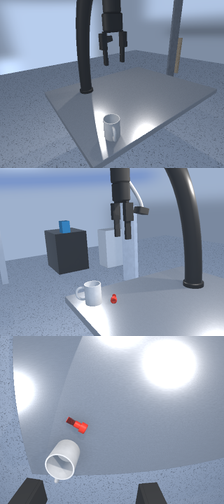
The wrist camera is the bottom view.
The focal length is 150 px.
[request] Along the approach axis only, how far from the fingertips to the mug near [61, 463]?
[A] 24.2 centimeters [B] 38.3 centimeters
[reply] [A]
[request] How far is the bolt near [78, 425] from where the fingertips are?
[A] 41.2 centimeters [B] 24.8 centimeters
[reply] [B]
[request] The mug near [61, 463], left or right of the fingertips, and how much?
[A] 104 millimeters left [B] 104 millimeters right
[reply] [A]
